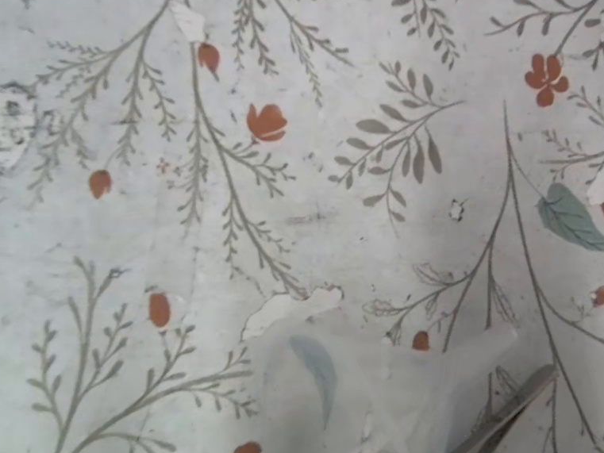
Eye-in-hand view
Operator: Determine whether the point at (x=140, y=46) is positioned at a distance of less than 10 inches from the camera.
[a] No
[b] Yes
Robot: b
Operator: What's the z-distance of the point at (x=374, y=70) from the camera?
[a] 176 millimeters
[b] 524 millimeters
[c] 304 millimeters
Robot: a
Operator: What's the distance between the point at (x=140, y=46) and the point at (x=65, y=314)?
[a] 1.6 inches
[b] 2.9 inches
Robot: b
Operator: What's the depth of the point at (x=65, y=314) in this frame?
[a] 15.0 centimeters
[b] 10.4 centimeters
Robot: a
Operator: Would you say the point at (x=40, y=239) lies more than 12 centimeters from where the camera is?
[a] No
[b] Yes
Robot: b
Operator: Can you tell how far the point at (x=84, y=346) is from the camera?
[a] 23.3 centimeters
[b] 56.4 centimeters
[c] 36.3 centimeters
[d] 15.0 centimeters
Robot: d
